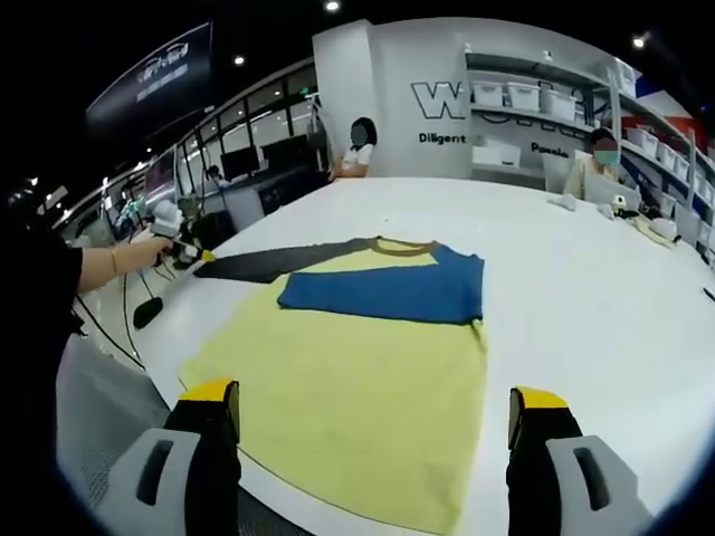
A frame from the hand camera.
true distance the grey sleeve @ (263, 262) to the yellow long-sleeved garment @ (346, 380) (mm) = 352
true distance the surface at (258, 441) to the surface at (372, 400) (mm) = 124
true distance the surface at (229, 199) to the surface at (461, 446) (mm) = 2644
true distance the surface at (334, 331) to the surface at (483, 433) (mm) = 209
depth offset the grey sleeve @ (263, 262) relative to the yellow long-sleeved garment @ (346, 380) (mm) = 246
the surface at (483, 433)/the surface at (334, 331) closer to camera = surface at (483, 433)
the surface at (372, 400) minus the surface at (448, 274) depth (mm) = -147
